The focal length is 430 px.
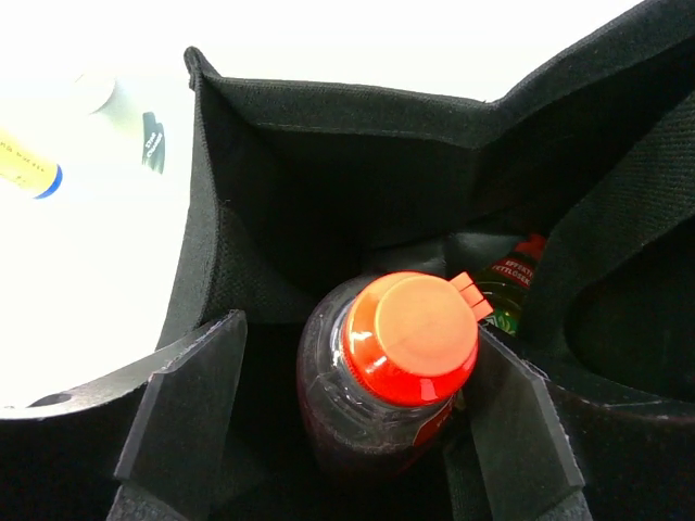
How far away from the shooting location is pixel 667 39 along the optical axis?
129 millimetres

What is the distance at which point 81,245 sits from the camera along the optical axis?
1.492 feet

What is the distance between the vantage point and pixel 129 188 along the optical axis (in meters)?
0.470

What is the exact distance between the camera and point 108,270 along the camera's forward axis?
442 mm

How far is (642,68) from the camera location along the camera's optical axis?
0.138 metres

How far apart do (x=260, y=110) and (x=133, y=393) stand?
9.9 cm

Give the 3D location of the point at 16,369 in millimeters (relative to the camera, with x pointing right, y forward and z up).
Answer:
(-335, 420, -104)

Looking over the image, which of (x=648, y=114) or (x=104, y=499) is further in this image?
(x=648, y=114)

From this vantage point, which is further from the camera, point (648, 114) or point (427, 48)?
point (427, 48)

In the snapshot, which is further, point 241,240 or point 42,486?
point 241,240

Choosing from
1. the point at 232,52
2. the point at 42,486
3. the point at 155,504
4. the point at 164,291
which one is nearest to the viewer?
the point at 42,486

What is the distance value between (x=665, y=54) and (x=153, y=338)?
43.0 cm

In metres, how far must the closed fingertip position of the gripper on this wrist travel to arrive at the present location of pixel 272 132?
0.072

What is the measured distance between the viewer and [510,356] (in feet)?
0.325

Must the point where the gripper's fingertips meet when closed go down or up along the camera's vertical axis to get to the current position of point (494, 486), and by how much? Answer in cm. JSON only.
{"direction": "down", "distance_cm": 3.8}

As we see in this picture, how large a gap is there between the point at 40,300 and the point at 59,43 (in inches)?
13.78

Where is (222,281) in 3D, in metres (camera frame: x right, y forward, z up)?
(-0.042, 0.136, -0.005)

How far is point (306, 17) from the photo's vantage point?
522 mm

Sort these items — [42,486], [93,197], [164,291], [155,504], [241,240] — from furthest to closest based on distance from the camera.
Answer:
[93,197] → [164,291] → [241,240] → [155,504] → [42,486]

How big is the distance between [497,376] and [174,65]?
21.94 inches

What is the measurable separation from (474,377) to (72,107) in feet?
1.165

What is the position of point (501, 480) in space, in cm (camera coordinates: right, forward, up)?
(3.7, 10.4, -5.3)

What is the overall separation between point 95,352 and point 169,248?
12.5 centimetres

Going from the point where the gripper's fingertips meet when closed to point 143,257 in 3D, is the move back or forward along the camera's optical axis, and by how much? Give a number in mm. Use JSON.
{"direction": "forward", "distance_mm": 293}

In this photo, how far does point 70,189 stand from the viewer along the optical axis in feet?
1.570

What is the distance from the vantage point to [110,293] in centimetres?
43.4

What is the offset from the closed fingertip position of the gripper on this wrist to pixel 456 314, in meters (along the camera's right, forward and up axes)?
(0.026, -0.052, 0.008)
